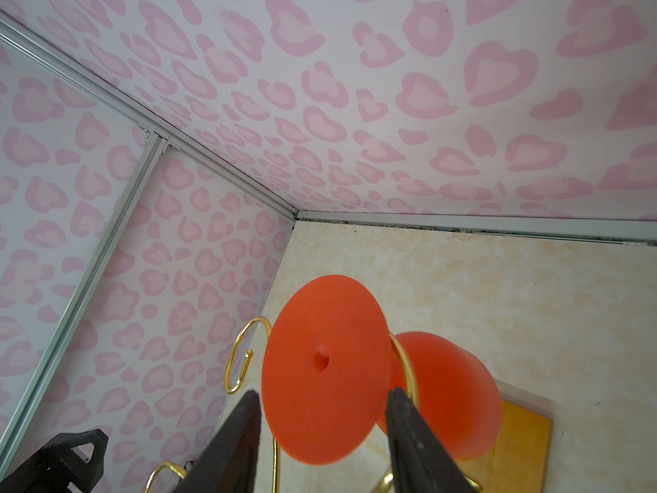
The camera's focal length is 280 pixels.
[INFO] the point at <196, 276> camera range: 73 cm
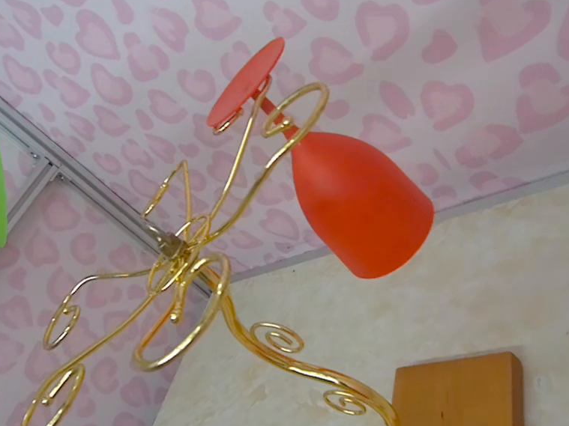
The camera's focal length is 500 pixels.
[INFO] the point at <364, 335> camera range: 63 cm
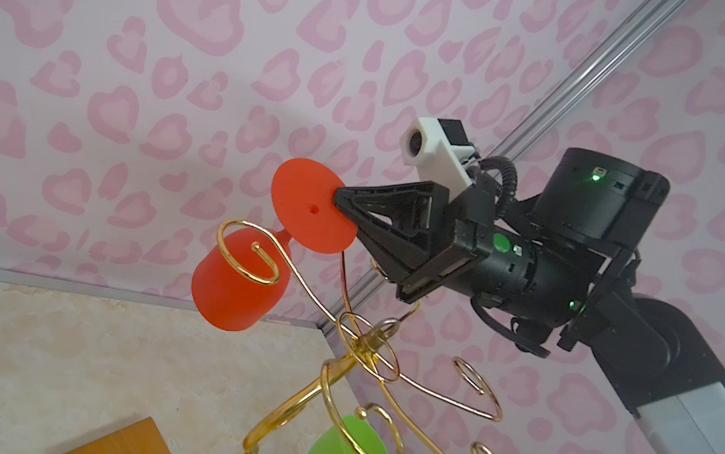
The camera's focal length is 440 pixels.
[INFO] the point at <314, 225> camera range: 33 cm
